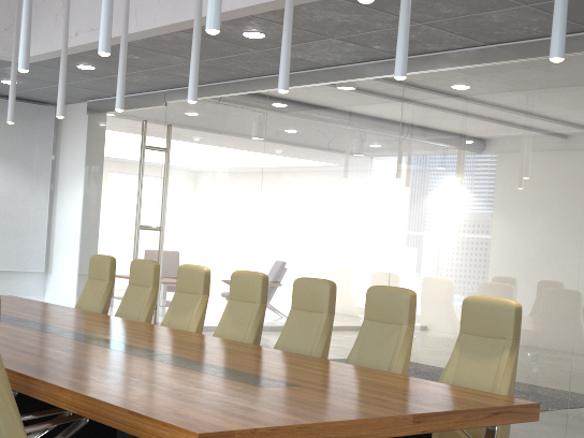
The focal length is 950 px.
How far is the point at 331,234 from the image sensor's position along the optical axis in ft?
32.1

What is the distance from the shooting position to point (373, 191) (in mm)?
9393

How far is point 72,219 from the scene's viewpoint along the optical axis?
13.9 metres

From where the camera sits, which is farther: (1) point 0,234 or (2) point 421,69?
(1) point 0,234

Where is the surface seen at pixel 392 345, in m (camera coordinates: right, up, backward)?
(0.70, -0.88, -6.65)

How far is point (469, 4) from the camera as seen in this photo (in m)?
7.16

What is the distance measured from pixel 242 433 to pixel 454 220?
5.19 m

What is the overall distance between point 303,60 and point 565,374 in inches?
159

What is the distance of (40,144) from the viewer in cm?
1403

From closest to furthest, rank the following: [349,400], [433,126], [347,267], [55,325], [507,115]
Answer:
[349,400]
[55,325]
[507,115]
[433,126]
[347,267]

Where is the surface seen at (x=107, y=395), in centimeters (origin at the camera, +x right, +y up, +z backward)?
(-85, -81, -432)

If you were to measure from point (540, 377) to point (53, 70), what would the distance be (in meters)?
6.66

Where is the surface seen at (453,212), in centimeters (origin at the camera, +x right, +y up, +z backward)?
(145, 6, -865)

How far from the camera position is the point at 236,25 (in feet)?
27.2

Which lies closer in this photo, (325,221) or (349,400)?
(349,400)

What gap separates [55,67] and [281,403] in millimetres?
7515

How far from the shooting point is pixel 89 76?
37.8ft

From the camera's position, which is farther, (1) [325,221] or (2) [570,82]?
(1) [325,221]

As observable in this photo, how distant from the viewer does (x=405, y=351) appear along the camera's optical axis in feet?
21.6

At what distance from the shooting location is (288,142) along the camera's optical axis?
409 inches

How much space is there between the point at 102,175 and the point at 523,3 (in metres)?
7.62

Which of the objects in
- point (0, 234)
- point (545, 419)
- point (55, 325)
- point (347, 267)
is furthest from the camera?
point (0, 234)

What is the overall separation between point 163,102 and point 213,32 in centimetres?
777
